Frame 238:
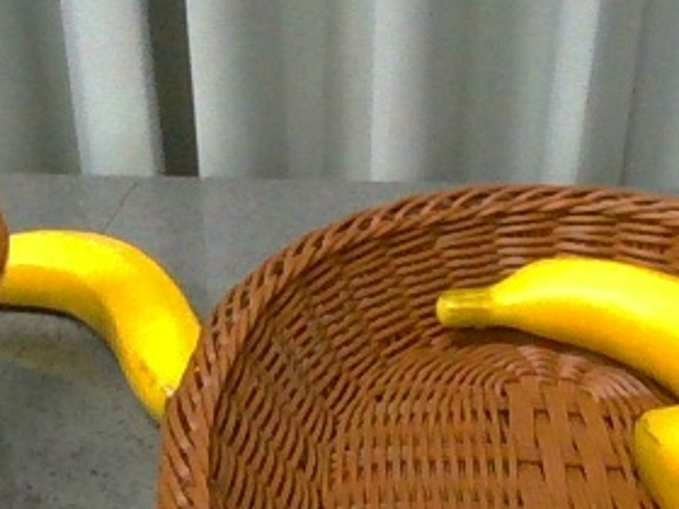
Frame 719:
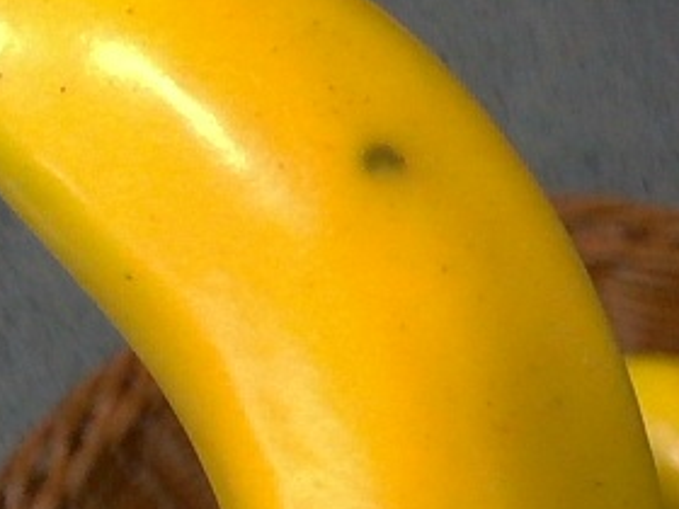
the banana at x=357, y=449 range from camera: 6.9 centimetres
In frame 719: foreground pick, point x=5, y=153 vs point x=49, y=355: point x=5, y=153
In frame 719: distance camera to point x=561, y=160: 33.7 centimetres
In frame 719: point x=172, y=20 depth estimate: 7.6 centimetres
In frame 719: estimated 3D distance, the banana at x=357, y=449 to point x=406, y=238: 1.6 centimetres
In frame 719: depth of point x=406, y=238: 7.2 centimetres
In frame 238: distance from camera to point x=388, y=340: 40.4 centimetres
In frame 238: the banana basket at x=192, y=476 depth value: 25.4 centimetres
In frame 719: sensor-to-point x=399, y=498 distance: 6.8 centimetres
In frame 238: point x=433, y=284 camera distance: 41.7 centimetres
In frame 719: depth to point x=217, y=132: 7.3 centimetres
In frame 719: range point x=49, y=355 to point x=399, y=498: 24.2 centimetres
